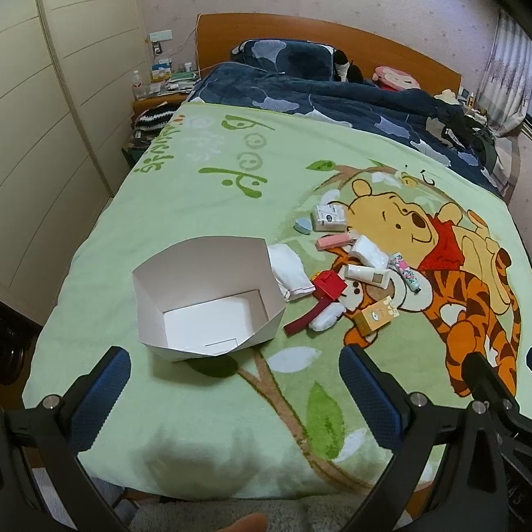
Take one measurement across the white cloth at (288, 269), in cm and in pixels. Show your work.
Real size ≈ 12.0 cm
Edges: (276, 243), (301, 297)
Size in the image = sqrt((301 - 276)^2 + (297 - 243)^2) = 60 px
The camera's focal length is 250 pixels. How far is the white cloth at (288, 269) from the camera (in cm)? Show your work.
Depth = focal length * real size / size in the image = 250 * 12.0 / 60 = 50.0 cm
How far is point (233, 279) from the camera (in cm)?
43.1
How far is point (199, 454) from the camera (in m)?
0.343
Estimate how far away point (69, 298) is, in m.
0.484
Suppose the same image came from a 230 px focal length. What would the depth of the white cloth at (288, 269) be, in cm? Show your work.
Depth = focal length * real size / size in the image = 230 * 12.0 / 60 = 46.0 cm
